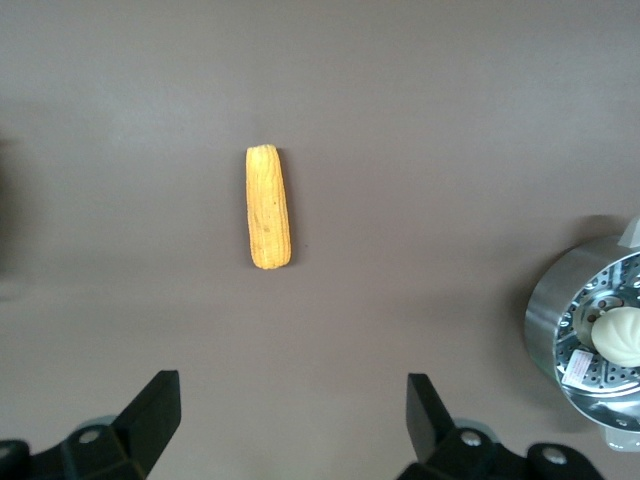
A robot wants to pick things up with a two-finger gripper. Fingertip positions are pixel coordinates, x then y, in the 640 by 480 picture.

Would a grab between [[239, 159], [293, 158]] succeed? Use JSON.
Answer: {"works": false, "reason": "off_balance"}

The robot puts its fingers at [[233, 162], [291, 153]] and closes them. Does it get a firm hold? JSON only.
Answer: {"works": false, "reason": "off_balance"}

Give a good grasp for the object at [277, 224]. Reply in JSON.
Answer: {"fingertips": [[243, 207], [296, 205]]}

